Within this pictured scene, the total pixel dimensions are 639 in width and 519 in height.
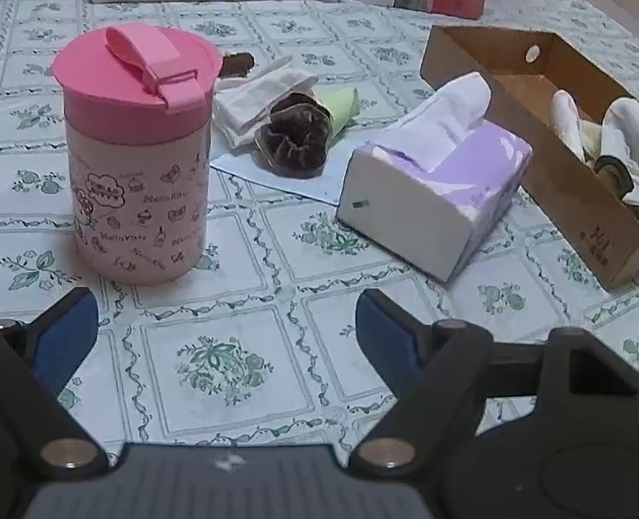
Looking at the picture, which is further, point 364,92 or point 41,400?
point 364,92

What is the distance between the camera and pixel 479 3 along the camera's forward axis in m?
0.773

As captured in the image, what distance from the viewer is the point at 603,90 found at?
0.577m

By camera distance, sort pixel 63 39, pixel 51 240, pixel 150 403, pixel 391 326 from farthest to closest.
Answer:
pixel 63 39 → pixel 51 240 → pixel 150 403 → pixel 391 326

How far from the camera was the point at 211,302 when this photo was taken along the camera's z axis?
0.326 m

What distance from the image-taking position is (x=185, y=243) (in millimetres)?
319

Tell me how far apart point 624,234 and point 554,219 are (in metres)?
0.079

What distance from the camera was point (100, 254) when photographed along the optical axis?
30.7 cm

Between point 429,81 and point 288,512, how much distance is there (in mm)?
578

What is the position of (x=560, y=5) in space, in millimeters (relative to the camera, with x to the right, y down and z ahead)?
(542, -511, 998)

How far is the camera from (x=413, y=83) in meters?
0.575

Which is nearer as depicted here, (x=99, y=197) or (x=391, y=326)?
(x=391, y=326)

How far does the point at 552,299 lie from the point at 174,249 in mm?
272

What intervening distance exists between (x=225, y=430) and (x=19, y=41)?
0.469 meters

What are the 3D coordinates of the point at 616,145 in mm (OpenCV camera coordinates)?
(279, -91, 442)

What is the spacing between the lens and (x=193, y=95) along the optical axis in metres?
0.237

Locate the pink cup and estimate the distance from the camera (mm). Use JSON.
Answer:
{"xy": [137, 156], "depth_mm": 256}

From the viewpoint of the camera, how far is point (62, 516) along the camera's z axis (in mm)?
50
